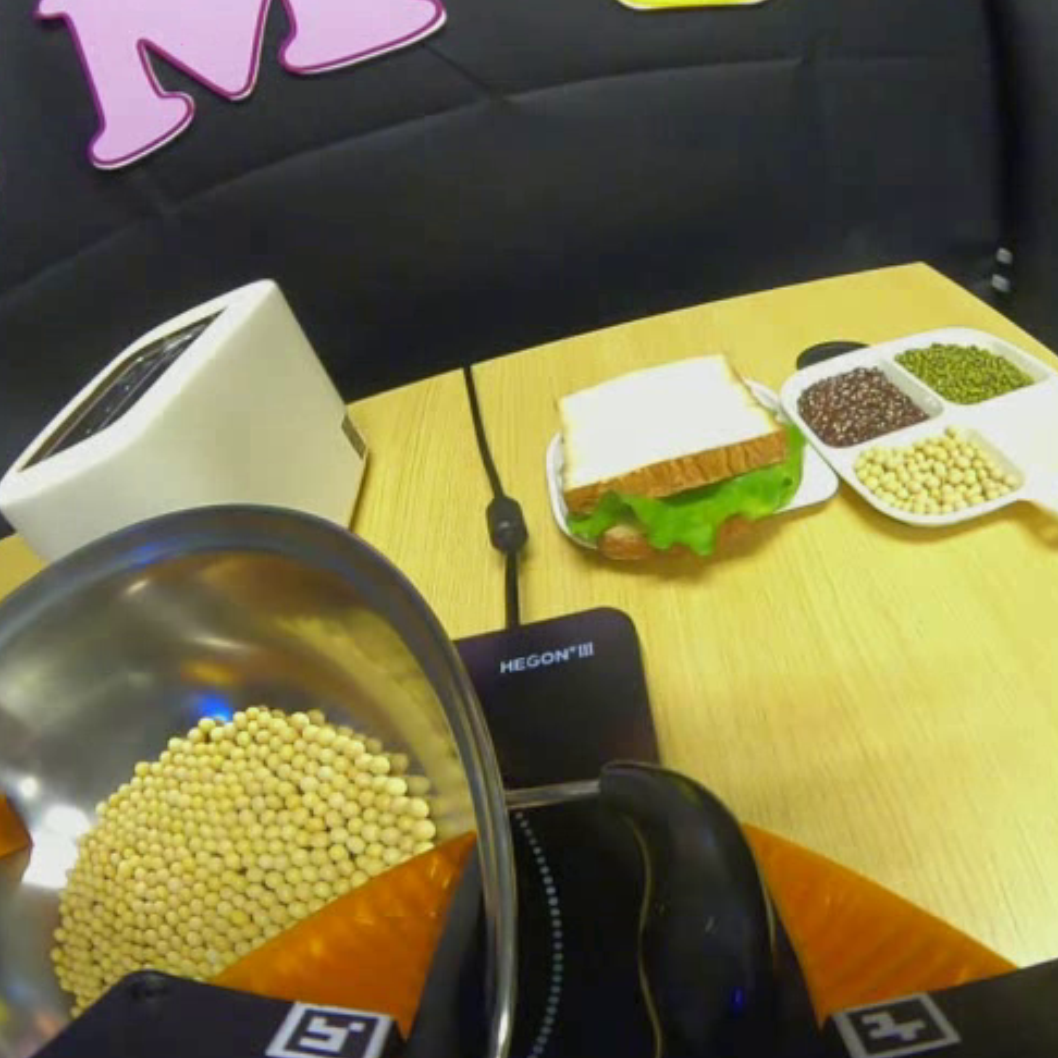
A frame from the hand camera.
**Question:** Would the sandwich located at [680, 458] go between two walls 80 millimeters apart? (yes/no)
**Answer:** No

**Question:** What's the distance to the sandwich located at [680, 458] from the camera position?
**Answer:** Somewhere near 11.4 inches.

